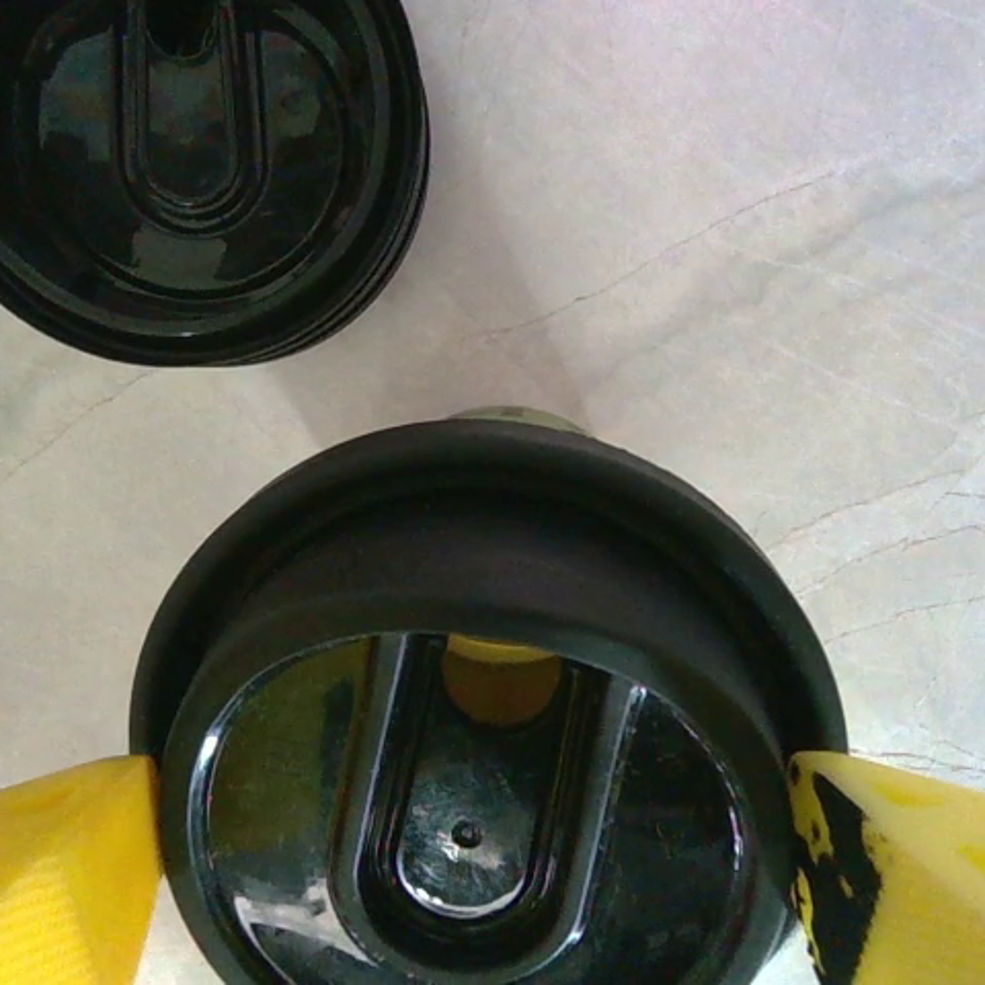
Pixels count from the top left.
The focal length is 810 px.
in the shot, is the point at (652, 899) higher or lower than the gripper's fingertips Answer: The point at (652, 899) is lower in the shot.
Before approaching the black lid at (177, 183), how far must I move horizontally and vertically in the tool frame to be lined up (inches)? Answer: The in-plane displacement from the gripper axis to the black lid at (177, 183) amounts to 2.2 in left and 2.3 in up.
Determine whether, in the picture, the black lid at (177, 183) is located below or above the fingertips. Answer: In the picture, the black lid at (177, 183) is above the fingertips.
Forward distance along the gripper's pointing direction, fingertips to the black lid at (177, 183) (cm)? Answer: In the pointing direction, the distance still to close between the jaws and the black lid at (177, 183) is 9.9 cm.
